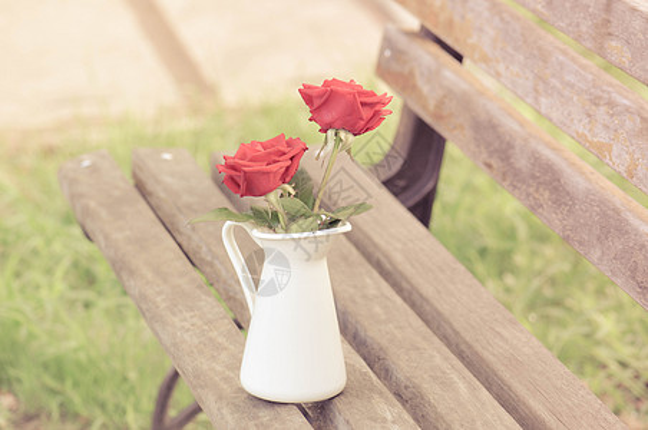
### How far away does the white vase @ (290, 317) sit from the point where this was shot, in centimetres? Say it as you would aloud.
one hundred forty-three centimetres

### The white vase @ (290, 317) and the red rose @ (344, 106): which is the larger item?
the white vase

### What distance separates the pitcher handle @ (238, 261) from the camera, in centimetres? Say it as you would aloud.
one hundred fifty centimetres

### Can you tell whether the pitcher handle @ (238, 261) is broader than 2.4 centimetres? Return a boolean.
false

